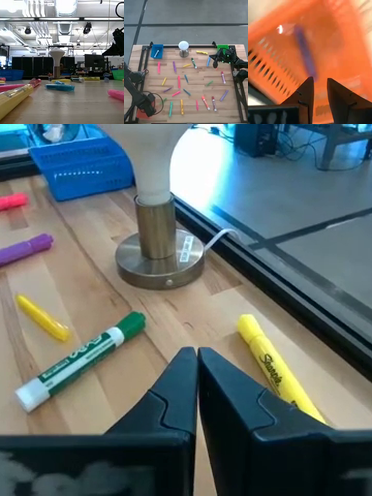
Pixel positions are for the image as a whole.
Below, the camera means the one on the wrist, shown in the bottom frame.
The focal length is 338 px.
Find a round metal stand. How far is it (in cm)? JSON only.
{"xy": [156, 248], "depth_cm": 35.1}
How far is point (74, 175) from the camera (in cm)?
50.6
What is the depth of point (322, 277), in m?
1.811
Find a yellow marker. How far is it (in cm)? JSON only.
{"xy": [280, 372], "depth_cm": 24.7}
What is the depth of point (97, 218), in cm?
47.7
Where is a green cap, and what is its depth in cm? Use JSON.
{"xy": [131, 326], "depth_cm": 29.1}
